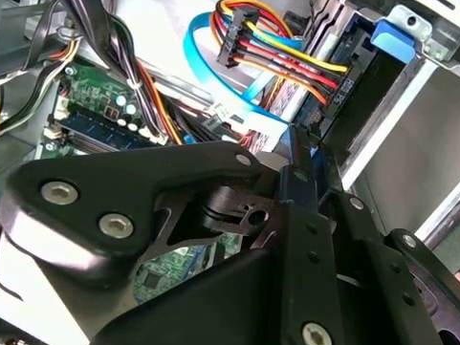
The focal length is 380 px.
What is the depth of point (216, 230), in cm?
11.3
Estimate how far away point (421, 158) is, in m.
0.242
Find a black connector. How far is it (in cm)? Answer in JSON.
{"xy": [244, 15], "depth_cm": 14.5}
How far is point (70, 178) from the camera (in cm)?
7.4
